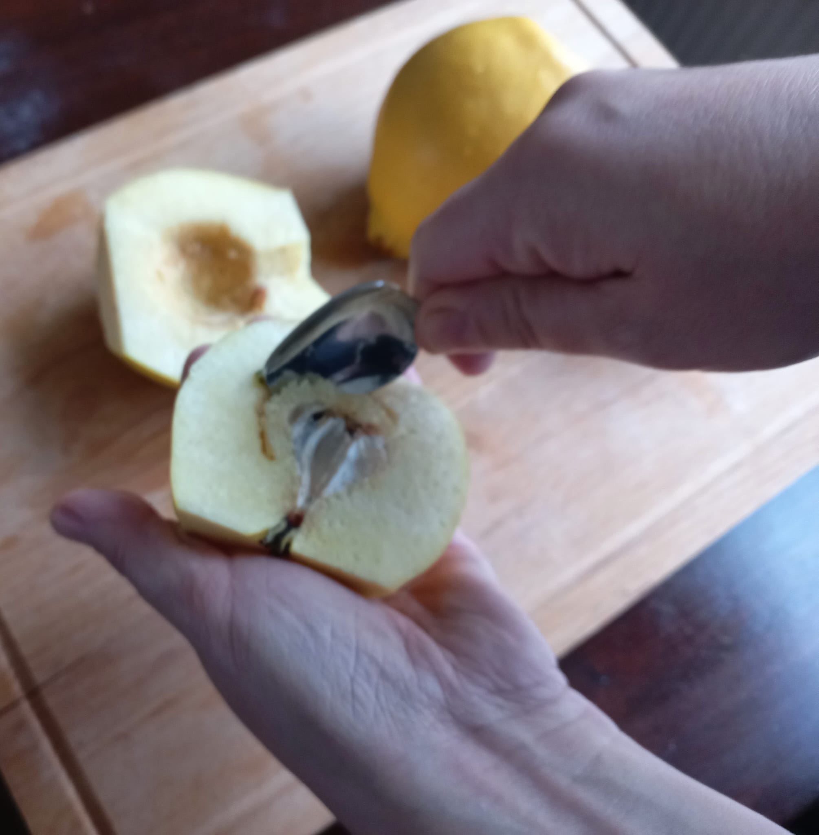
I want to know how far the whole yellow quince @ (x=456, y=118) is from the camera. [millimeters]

around 347 mm

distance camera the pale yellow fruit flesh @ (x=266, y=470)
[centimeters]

around 29.9 cm

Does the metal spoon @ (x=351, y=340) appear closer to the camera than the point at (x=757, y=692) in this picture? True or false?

true

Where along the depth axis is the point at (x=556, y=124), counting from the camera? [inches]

around 10.5 in

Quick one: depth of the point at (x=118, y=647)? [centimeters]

around 34.1 cm

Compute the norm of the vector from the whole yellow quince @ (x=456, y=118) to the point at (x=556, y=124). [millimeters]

around 85 mm

